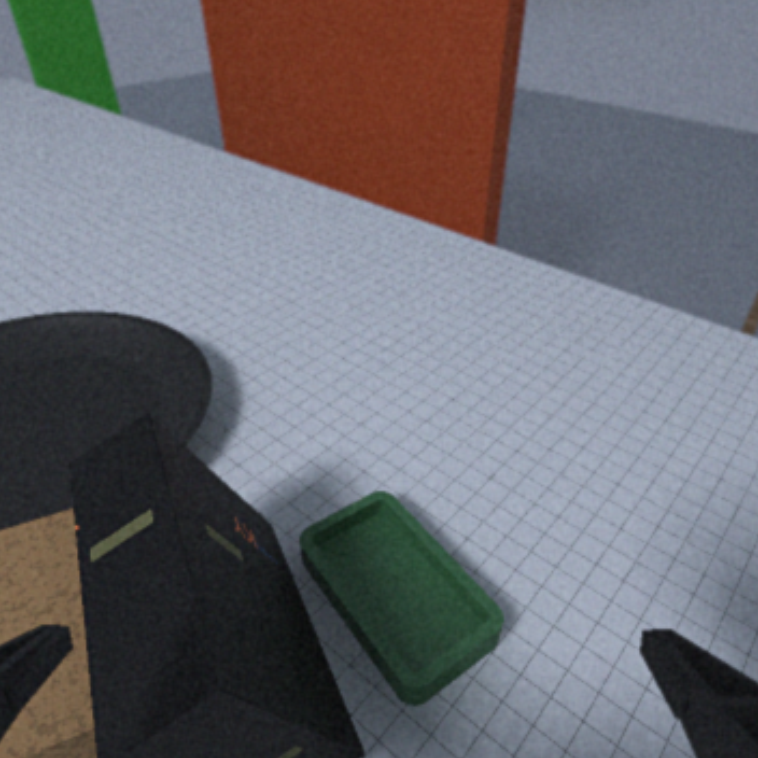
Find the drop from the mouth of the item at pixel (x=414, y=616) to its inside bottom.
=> approximately 0.8 cm
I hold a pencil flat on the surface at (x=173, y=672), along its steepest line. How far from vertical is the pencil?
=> approximately 67 deg
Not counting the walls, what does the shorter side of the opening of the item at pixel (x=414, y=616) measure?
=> approximately 3.3 cm
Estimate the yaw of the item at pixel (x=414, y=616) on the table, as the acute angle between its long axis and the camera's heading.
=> approximately 35 deg
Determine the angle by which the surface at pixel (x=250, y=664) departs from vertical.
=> approximately 23 deg
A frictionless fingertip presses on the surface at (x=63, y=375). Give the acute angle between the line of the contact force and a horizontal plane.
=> approximately 90 deg
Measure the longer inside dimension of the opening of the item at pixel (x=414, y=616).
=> approximately 6.4 cm
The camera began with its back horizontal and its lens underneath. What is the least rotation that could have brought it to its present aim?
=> approximately 53 deg
